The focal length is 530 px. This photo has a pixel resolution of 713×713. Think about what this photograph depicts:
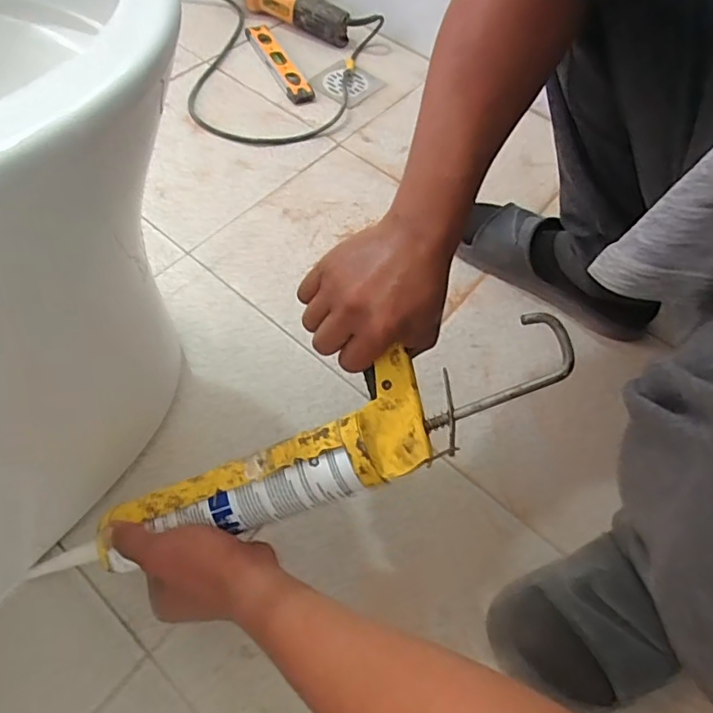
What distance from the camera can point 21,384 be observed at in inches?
17.63

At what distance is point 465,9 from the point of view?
1.187ft

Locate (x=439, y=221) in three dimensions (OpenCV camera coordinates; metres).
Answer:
(0.059, -0.098, 0.374)

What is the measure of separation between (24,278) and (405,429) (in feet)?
1.052

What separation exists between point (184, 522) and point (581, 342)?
1.595 ft

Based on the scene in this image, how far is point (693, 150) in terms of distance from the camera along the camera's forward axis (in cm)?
40.1

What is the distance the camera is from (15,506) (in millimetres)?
458

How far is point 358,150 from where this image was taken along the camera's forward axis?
782 mm

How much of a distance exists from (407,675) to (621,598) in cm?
25.1

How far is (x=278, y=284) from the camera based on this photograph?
644 mm

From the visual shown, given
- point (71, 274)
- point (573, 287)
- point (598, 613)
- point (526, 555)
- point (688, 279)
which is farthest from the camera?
point (573, 287)

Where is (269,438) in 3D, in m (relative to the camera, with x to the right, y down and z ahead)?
(-0.091, 0.082, 0.553)

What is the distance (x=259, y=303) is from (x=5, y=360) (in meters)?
0.275

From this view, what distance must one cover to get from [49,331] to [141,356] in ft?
0.288

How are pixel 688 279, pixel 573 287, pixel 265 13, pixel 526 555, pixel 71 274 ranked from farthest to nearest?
1. pixel 265 13
2. pixel 573 287
3. pixel 526 555
4. pixel 71 274
5. pixel 688 279

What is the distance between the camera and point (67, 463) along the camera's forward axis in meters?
0.485

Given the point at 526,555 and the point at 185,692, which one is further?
the point at 526,555

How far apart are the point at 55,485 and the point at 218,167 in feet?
1.570

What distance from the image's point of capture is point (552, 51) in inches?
14.65

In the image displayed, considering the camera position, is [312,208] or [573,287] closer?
[573,287]

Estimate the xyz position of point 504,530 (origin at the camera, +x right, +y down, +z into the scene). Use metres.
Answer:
(0.139, 0.162, 0.538)

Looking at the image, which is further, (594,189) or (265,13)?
(265,13)

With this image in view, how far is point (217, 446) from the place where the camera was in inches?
21.37
